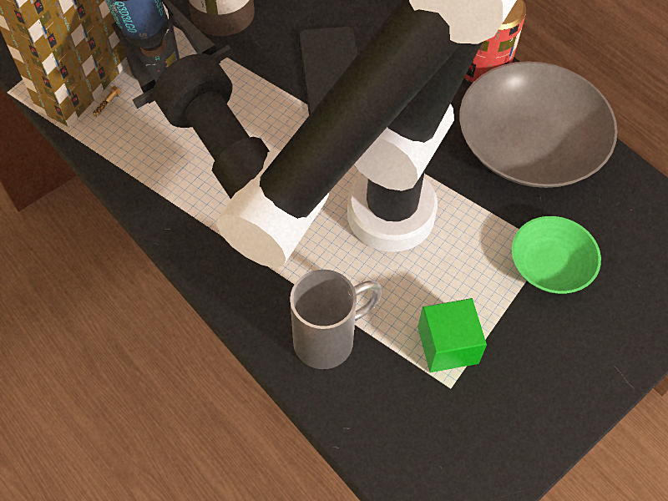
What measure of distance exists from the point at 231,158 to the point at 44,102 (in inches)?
13.63

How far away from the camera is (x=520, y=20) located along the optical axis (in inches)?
40.80

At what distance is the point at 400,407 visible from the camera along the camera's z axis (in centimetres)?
90.4

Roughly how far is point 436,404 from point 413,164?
25.8 centimetres

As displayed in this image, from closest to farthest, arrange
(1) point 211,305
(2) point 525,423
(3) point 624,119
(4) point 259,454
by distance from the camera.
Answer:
(2) point 525,423, (1) point 211,305, (3) point 624,119, (4) point 259,454

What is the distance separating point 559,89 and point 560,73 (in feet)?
0.07

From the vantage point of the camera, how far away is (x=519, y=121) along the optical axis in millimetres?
1090

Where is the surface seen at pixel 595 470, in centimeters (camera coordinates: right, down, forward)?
(51.7, 43.4, 168.8)

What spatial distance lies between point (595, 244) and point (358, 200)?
0.28 metres

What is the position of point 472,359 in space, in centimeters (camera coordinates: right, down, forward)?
(14.7, 11.6, 91.1)

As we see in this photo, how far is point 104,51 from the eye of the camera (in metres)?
1.07

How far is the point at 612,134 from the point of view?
1034 mm

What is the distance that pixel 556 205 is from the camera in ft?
3.39

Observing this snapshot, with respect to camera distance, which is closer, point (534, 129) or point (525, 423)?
point (525, 423)

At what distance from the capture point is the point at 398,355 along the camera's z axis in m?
0.93

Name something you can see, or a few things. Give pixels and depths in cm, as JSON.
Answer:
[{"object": "bowl", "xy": [538, 124], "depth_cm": 108.8}]

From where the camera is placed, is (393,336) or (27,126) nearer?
(393,336)

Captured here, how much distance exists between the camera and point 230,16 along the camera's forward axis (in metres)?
1.13
